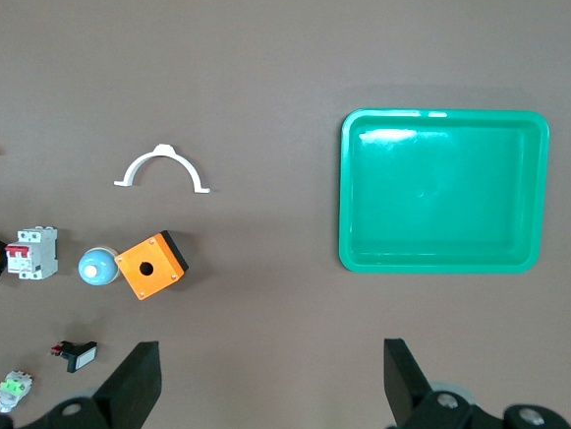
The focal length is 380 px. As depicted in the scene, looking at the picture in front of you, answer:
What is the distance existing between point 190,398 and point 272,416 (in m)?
0.15

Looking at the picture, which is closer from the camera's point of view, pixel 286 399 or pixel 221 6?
pixel 221 6

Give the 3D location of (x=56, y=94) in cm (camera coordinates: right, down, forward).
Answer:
(-36.6, -19.1, 61.1)

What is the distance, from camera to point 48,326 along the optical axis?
0.67 m

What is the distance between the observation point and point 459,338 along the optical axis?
0.66m

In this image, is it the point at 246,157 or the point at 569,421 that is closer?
the point at 246,157

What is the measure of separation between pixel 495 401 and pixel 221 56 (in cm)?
76.0

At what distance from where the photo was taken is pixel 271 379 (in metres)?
0.67

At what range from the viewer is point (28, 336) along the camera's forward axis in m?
0.67

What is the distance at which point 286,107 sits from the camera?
60.7cm

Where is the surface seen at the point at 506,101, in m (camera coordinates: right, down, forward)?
(0.359, -0.183, 0.598)

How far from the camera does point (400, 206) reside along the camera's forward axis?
0.63 m

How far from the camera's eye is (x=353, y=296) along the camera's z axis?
649 millimetres

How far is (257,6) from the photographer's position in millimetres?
586

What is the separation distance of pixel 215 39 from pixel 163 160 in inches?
8.22

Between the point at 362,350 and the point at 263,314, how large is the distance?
18.3 cm

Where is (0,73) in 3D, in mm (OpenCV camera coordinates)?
(-451, -224, 608)

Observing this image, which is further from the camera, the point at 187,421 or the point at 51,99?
the point at 187,421

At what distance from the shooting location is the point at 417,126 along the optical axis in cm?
60.8

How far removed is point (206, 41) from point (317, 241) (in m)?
0.37

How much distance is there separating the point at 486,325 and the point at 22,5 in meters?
0.92
